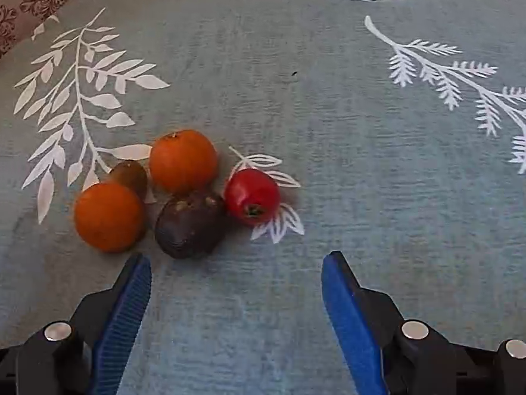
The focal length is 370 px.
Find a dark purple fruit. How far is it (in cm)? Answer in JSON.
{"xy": [190, 225], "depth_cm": 17.1}
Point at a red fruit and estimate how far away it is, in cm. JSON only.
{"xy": [251, 196], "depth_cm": 18.1}
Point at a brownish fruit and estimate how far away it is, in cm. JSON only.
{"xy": [128, 175], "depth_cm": 21.2}
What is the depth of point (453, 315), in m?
0.132
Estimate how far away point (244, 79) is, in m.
0.284
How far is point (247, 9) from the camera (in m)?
0.366
